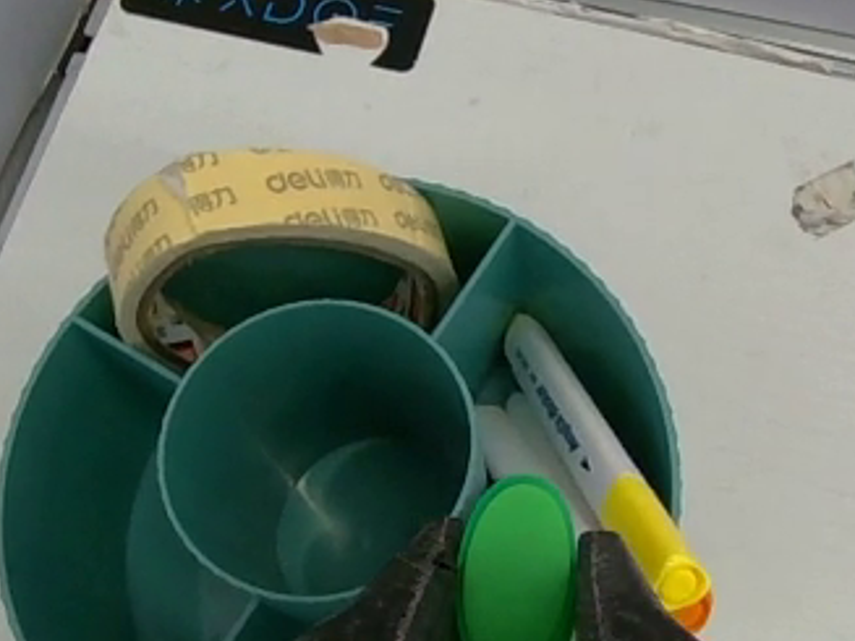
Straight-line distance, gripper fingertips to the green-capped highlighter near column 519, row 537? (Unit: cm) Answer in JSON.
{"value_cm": 1.8}
